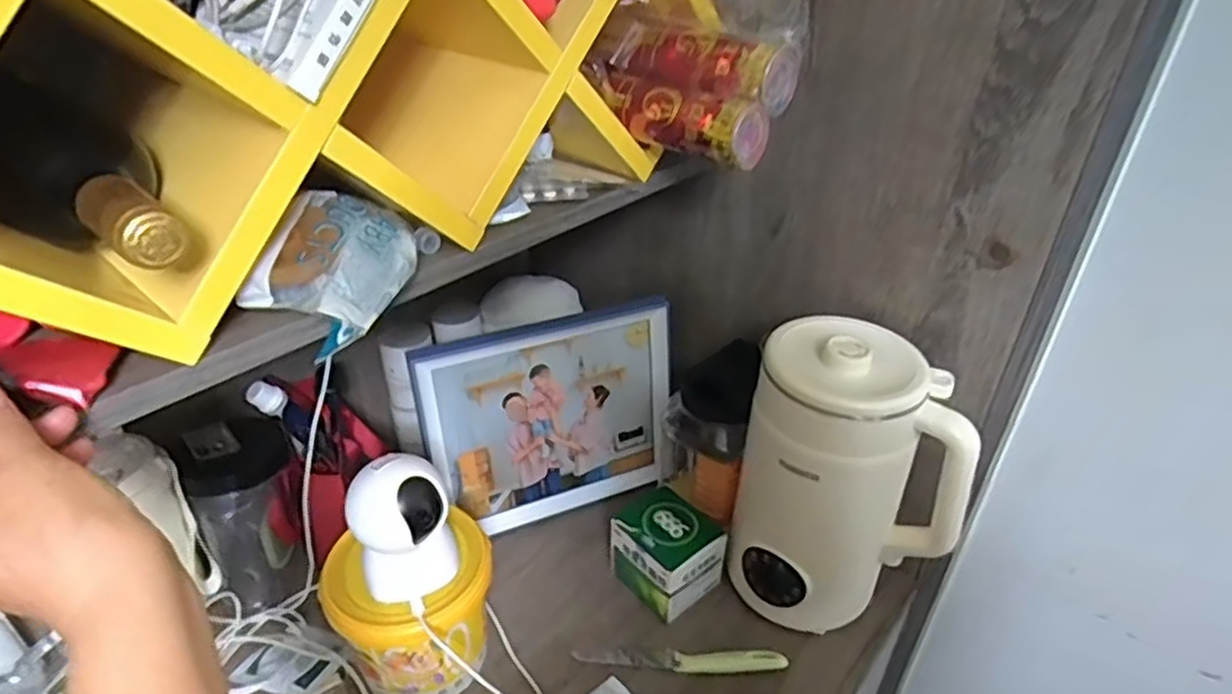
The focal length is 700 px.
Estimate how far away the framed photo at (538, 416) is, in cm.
74.7
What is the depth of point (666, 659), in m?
0.63
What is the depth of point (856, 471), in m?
0.57
